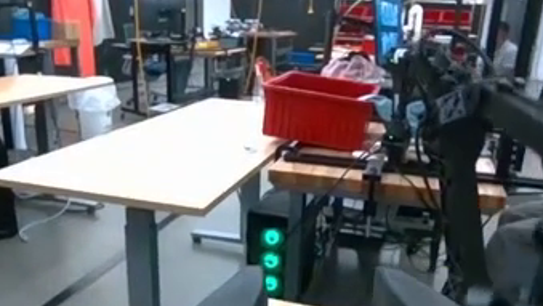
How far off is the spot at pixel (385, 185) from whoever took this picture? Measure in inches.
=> 68.6 inches
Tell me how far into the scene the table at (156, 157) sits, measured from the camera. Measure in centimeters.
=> 194.9 centimeters
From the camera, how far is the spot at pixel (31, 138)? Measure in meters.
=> 3.881 meters
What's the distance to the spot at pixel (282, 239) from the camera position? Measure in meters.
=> 2.388 meters
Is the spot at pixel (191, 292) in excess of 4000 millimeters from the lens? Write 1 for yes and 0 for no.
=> 0
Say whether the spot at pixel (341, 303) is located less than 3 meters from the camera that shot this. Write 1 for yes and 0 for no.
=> 1
